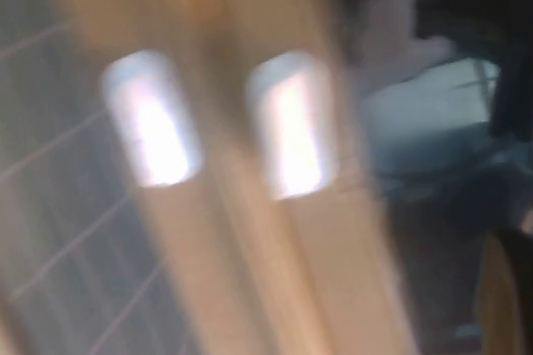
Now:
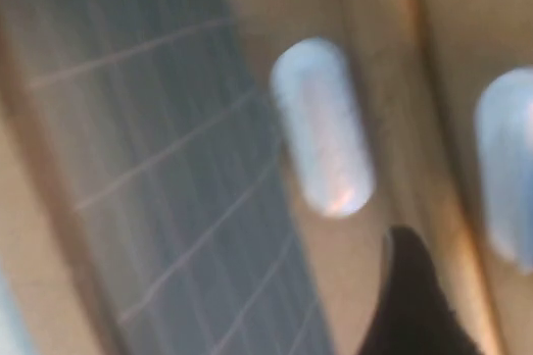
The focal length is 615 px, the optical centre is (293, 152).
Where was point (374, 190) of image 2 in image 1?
[189, 166]
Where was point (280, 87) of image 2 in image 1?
[108, 91]
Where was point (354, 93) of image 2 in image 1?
[166, 93]
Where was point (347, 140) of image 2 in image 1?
[164, 130]
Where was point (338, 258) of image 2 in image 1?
[170, 221]
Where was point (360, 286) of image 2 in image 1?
[189, 241]
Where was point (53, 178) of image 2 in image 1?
out of view
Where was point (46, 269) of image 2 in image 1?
out of view
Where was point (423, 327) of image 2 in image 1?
on the gripper
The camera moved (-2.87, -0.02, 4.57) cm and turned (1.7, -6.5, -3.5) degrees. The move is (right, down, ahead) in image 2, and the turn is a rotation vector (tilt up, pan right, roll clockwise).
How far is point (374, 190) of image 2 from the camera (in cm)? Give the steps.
Same point in image 1: (189, 166)
Lens distortion: small
Corrected for the turn = (189, 166) rotated by (-1.7, 6.5, 3.5) degrees = (258, 180)
Shift in x = 258 - 374 = -116 px
Pixels from centre = 258 - 293 = -35 px
Depth = (focal length · move right - pixels from centre · move ahead) / shift = (615 · (-2.87) - (-35) · 4.57) / (-116) = (-1765.05 - (-159.95)) / (-116) = -1605.1 / (-116) = 13.8 cm
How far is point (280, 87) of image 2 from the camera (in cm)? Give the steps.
Same point in image 1: (108, 91)
Lens distortion: small
Corrected for the turn = (108, 91) rotated by (-1.7, 6.5, 3.5) degrees = (186, 102)
Shift in x = 186 - 280 = -94 px
Pixels from centre = 186 - 293 = -107 px
Depth = (focal length · move right - pixels from centre · move ahead) / shift = (615 · (-2.87) - (-107) · 4.57) / (-94) = (-1765.05 - (-488.99)) / (-94) = -1276.06 / (-94) = 13.6 cm
